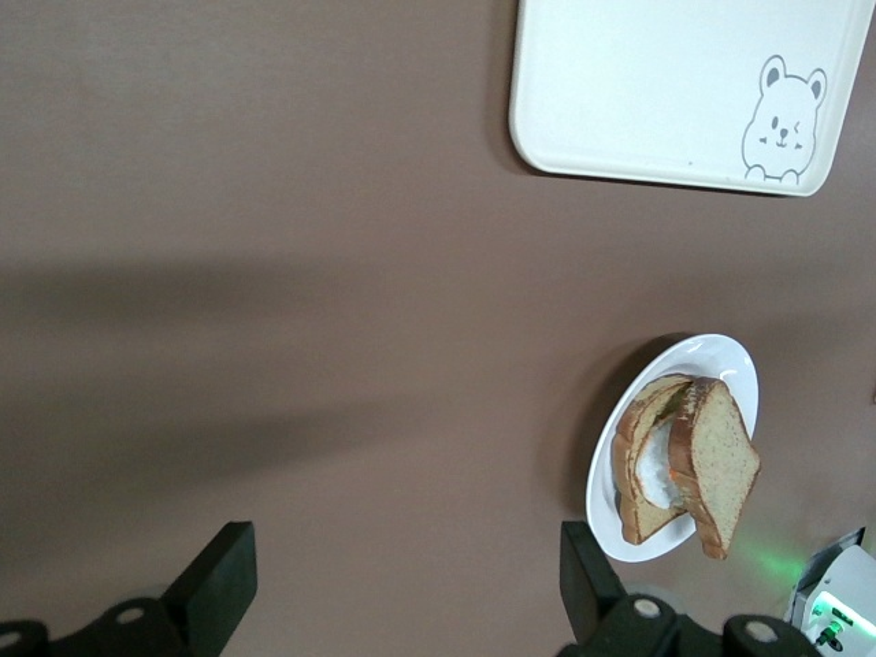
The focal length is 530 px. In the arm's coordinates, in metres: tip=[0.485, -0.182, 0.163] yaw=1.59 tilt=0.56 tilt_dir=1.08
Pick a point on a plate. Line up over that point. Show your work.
Plate: pixel (724, 360)
Going straight down, the gripper lands at: (283, 359)
Offset right in the image: about 0.385 m
Offset up in the image: about -0.078 m
Image right, in the arm's axes = (cos(yaw), sin(yaw)) = (cos(1.59), sin(1.59)) = (-0.019, 1.000)
Image up, in the arm's axes = (-sin(yaw), cos(yaw)) = (-1.000, -0.019)
Move = offset right * image right + offset up * image up = 0.385 * (-0.019, 1.000) + (-0.078) * (-1.000, -0.019) = (0.071, 0.386) m
New position = tip + move = (0.485, -0.182) + (0.071, 0.386) = (0.556, 0.204) m
Distance to move = sqrt(0.071^2 + 0.386^2) = 0.392 m
Lined up to begin with (within 0.02 m)? 0.392 >= 0.02, so no
